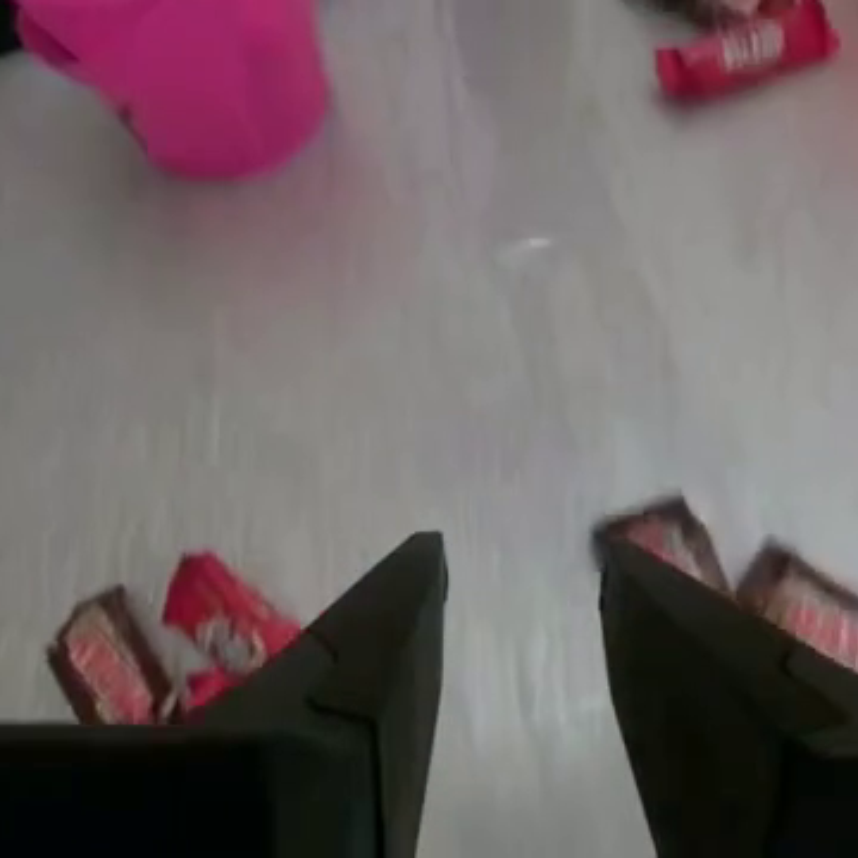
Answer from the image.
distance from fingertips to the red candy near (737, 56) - 14.4in
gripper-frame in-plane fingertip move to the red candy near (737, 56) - right: 5.1in / up: 3.8in
